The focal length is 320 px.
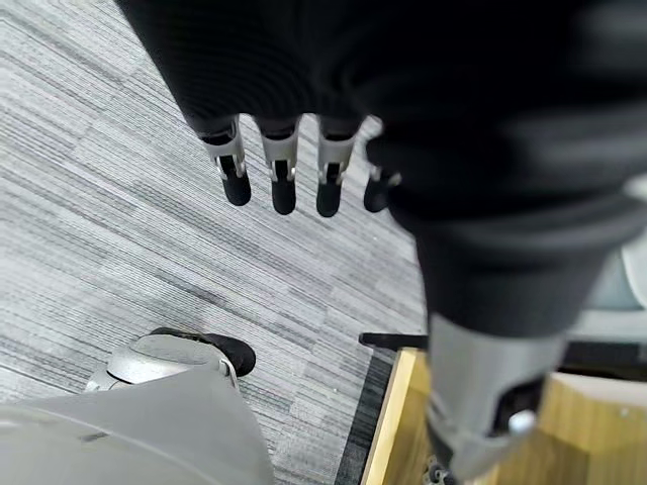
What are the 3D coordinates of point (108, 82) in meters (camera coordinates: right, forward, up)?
(-0.390, 0.554, 0.315)

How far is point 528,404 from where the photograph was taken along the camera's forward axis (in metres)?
0.069

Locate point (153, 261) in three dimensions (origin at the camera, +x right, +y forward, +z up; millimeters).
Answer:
(-302, 540, 1)

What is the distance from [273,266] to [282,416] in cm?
28.1

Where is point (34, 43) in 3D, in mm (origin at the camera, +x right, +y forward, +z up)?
(-494, 515, 364)

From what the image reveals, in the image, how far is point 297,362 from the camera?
61.5 cm

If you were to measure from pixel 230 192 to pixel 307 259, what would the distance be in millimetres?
478

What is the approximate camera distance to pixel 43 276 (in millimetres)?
474

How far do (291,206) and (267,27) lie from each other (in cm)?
14.5

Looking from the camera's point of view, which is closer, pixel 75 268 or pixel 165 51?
pixel 165 51

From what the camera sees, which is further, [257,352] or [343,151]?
[257,352]

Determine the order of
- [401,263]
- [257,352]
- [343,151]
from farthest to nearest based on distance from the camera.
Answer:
[401,263] > [257,352] > [343,151]

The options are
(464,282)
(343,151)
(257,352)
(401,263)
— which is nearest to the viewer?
(464,282)

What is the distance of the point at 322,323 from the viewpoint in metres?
0.652

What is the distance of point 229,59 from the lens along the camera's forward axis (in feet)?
0.204

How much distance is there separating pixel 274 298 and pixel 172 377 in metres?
0.427

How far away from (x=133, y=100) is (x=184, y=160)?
0.131 metres

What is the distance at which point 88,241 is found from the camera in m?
0.506

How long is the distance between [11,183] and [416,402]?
75.1 cm

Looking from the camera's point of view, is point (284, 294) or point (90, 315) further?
point (284, 294)

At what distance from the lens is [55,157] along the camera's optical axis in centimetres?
50.6

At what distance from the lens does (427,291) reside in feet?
0.225

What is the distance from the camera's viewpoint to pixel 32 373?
44.8 centimetres
